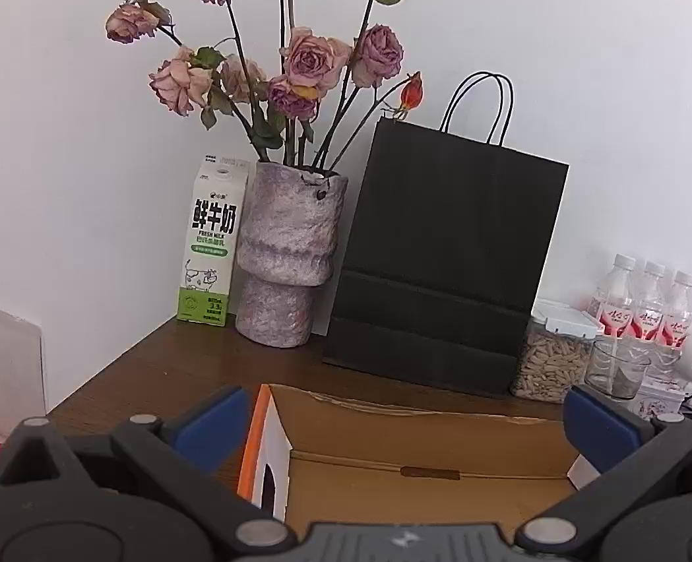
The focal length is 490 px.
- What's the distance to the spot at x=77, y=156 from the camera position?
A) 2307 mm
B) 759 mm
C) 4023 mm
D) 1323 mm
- B)
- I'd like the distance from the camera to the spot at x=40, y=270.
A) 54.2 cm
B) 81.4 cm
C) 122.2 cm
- B)
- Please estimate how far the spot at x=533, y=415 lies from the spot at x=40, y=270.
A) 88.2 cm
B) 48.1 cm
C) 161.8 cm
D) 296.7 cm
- A)
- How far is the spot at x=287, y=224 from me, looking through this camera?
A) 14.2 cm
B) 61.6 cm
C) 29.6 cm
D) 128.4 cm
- B)
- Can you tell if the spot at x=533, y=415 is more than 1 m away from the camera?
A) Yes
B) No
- B)
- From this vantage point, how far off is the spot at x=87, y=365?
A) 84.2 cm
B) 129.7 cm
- A)
